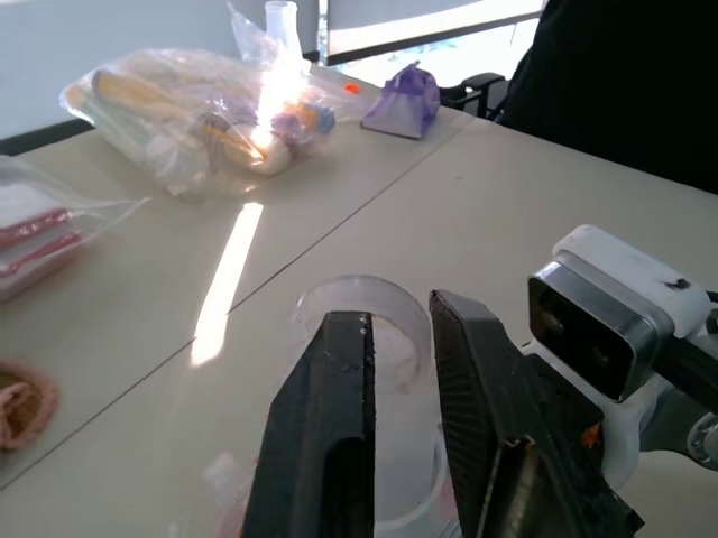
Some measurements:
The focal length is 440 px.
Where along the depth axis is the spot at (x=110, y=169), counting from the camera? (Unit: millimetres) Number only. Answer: 517
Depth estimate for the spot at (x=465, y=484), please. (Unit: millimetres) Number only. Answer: 71
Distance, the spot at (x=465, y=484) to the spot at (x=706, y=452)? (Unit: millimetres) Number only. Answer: 220
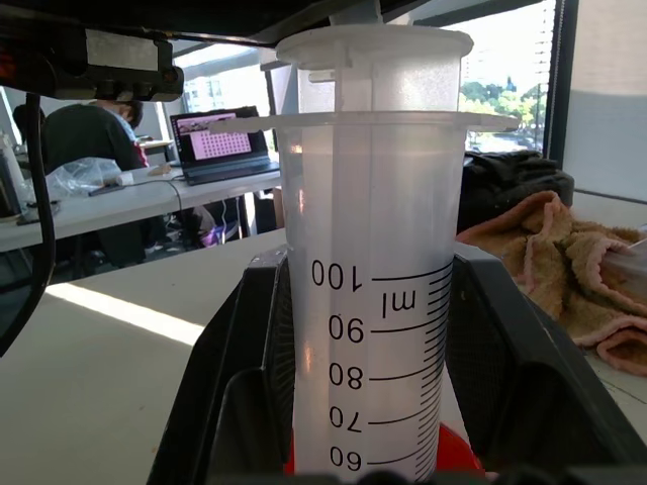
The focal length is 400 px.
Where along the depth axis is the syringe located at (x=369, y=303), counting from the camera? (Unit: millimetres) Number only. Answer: 75
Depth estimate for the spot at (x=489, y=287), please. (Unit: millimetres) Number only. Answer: 70
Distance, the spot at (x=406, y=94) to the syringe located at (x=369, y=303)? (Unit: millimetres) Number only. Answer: 39
